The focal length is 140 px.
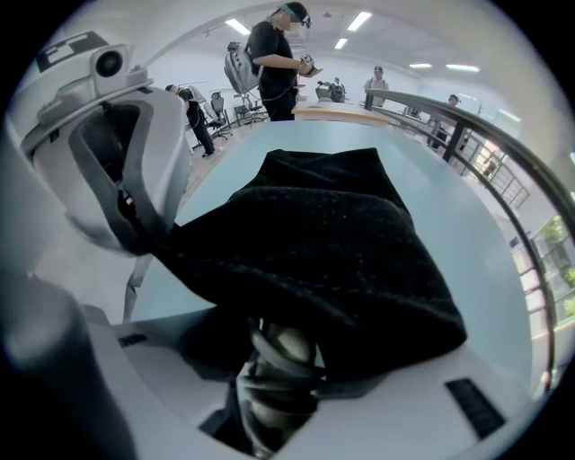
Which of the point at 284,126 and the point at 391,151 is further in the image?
the point at 284,126

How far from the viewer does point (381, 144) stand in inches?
14.23

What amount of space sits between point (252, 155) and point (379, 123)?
1167 mm

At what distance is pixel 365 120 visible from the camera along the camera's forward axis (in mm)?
807

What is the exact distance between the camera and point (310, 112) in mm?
846

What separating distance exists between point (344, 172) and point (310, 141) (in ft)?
0.76

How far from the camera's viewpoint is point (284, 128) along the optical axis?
1.571ft

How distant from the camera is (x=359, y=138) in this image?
0.39m

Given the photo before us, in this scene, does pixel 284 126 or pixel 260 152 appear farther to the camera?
pixel 284 126

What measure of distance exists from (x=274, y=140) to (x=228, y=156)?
0.16m

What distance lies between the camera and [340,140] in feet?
1.22

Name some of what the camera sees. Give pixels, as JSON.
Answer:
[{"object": "hair dryer", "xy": [290, 343]}, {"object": "person", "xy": [278, 64]}]

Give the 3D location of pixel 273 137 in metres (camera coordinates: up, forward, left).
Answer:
(0.325, 0.406, 0.052)

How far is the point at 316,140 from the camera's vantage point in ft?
1.22

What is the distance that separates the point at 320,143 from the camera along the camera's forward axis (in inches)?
14.11

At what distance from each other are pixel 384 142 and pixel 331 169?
372 millimetres

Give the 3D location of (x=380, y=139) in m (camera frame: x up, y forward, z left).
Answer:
(0.347, 0.388, -0.339)
